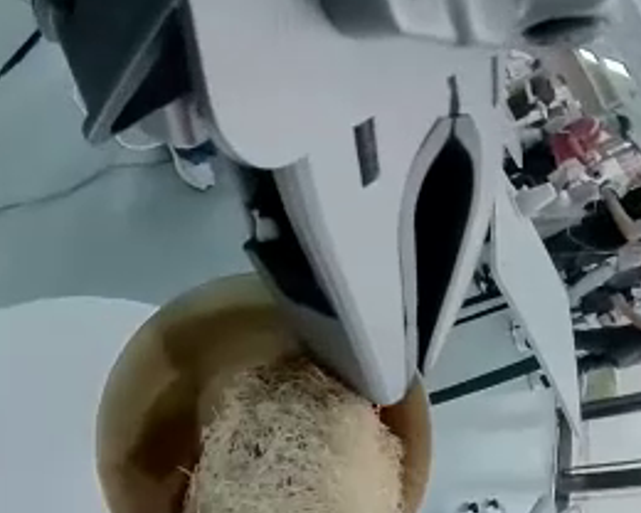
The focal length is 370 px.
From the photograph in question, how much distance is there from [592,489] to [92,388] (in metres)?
3.693

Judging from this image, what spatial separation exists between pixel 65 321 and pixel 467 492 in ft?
7.033

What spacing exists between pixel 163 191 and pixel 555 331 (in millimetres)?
1323

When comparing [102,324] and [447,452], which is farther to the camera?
[447,452]

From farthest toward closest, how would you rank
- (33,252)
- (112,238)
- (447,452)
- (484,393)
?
(484,393) > (447,452) > (112,238) > (33,252)

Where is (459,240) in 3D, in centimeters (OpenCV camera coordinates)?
(4.2, -0.6, 11.2)

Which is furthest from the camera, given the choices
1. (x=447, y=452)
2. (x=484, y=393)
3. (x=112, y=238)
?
(x=484, y=393)

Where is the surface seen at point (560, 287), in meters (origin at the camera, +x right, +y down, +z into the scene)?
(0.919, 0.087, 1.312)

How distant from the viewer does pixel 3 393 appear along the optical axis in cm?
20.7

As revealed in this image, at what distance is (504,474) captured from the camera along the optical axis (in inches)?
80.69

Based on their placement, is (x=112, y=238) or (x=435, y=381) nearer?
(x=112, y=238)

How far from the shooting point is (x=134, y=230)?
106.8 cm

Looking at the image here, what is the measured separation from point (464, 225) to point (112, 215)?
45.12 inches

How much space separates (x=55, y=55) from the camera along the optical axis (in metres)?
1.094

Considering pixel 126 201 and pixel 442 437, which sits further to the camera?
pixel 442 437

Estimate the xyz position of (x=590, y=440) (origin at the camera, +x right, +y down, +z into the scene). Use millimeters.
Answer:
(2502, 1532, 2735)

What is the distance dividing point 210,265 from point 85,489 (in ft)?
3.374

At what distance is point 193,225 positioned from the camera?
4.020 ft

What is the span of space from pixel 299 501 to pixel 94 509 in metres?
0.254

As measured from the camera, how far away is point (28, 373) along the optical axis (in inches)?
8.89

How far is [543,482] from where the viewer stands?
8.189 ft

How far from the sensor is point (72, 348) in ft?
0.843

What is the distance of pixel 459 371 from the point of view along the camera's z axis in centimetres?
206.3
